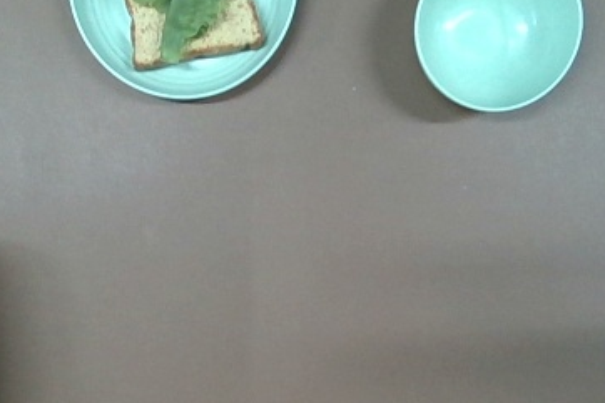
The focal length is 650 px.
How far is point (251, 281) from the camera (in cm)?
61.6
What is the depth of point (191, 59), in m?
0.58
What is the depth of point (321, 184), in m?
0.60
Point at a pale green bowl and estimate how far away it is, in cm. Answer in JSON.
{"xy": [500, 10], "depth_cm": 55.6}
